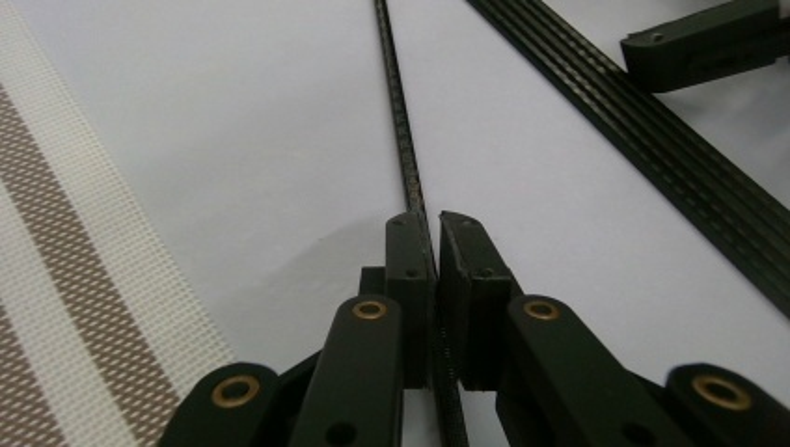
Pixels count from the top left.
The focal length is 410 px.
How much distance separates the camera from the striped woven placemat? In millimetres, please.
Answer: 99
